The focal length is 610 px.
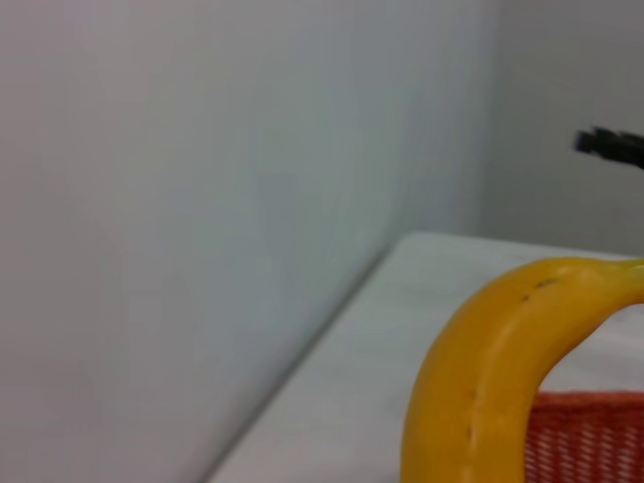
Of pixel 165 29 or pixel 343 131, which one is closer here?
pixel 165 29

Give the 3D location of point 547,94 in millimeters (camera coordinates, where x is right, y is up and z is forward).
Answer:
(320, 207, 852)

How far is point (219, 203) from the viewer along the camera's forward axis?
41.1 cm

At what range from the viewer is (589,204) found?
883 millimetres

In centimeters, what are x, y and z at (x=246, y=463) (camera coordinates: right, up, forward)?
(-5.1, -16.2, 45.5)

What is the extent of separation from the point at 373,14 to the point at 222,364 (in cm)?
33.4

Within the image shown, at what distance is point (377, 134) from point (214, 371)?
29.2 centimetres

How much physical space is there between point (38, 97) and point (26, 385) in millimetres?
141

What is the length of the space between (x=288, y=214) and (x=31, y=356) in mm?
235

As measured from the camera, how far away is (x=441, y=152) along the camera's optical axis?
30.79 inches

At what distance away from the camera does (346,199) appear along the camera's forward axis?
1.909 ft

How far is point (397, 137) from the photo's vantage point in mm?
655

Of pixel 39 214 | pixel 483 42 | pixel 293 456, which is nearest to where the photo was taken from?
pixel 39 214

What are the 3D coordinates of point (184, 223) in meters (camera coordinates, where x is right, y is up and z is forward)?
(-0.082, 0.013, 0.383)

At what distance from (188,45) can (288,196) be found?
0.161 meters

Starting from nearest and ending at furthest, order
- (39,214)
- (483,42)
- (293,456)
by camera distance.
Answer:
(39,214) < (293,456) < (483,42)

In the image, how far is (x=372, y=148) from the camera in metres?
0.607

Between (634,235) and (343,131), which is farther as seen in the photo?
(634,235)

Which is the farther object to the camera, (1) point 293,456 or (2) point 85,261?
(1) point 293,456

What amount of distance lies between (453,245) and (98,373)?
476 millimetres

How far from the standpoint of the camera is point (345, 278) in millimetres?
618

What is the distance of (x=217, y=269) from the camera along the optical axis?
424 mm

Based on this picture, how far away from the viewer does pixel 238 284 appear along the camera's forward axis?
1.483 ft
